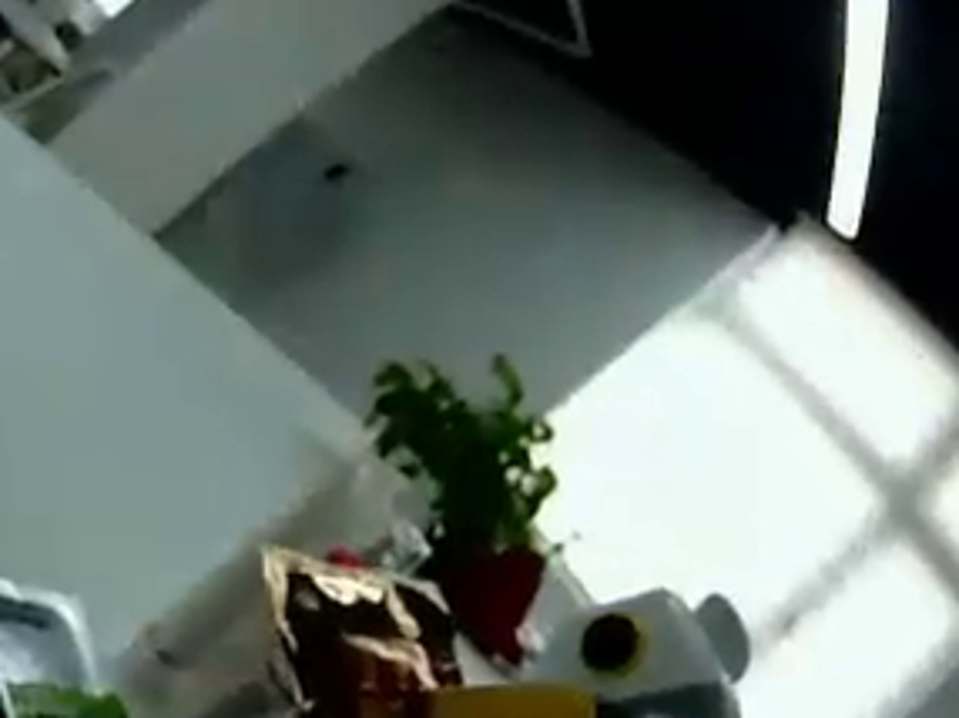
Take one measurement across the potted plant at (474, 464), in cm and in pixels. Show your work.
True span ≈ 45.7 cm
Edge pixels: (435, 367), (532, 606)
Apparent span = √((532 − 435)² + (606 − 367)²) = 258 px
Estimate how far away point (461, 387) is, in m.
2.909
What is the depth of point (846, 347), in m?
2.399
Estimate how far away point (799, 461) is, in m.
2.366
